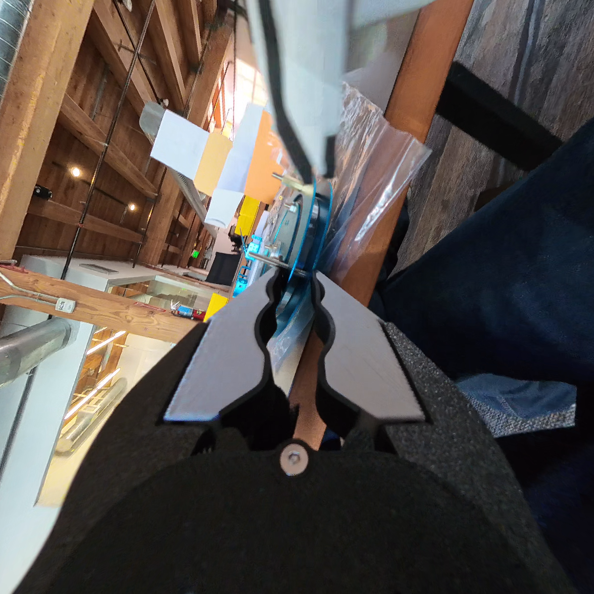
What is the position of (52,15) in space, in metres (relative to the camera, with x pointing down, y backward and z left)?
(-2.382, -2.136, 2.064)

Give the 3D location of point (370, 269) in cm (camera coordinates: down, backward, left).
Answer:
(-1.7, -15.7, -4.6)

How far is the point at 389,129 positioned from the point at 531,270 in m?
0.162

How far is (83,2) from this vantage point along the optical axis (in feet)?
7.608

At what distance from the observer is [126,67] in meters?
3.738

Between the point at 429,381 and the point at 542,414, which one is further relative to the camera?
the point at 542,414

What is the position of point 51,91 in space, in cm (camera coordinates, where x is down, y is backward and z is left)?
(-186.0, -229.5, 221.7)

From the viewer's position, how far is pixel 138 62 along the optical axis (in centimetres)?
401.0

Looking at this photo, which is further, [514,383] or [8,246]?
[8,246]

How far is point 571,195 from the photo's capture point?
174 millimetres

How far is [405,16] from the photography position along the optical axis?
162 millimetres

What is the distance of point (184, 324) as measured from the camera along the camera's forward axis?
268.6cm

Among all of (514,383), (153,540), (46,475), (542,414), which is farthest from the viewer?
(46,475)

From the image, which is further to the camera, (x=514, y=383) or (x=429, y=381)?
(x=514, y=383)

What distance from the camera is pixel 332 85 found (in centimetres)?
8.0

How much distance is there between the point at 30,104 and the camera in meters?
2.167

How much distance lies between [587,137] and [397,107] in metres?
0.145

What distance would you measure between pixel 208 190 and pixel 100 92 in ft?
13.947

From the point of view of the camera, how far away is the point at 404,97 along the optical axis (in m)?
0.148

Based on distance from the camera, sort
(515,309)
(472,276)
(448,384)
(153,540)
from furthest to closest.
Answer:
(472,276)
(515,309)
(448,384)
(153,540)

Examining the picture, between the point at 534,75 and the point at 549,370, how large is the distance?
1281 millimetres

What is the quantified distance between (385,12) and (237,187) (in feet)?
3.436

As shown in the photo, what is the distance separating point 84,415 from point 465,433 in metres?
6.207
